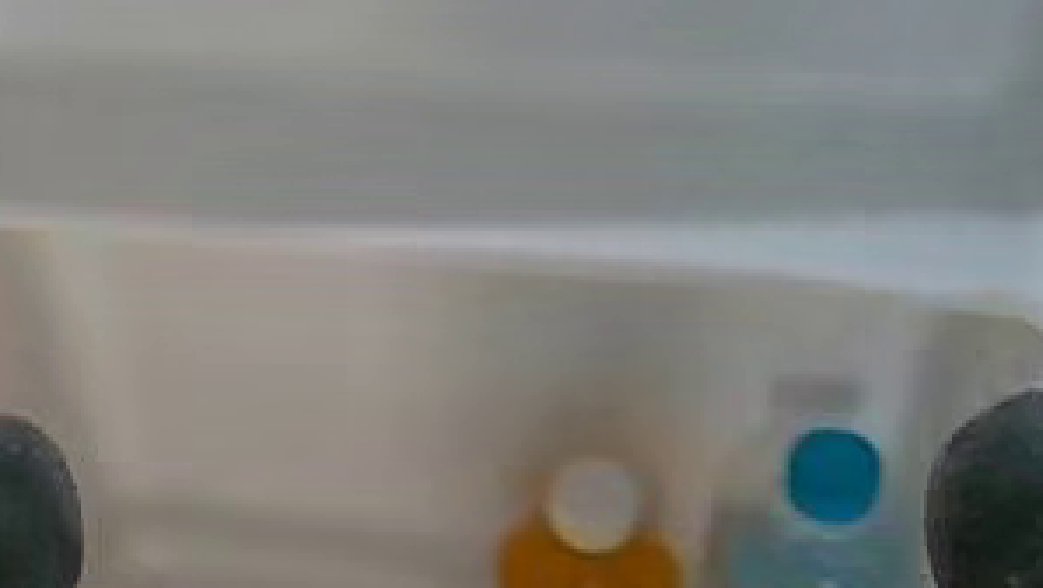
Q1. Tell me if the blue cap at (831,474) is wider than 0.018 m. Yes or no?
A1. Yes

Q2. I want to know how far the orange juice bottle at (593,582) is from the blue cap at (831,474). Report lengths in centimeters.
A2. 9.1 cm

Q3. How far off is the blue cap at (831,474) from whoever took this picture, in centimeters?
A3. 46.8 cm

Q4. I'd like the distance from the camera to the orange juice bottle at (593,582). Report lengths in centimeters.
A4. 50.2 cm

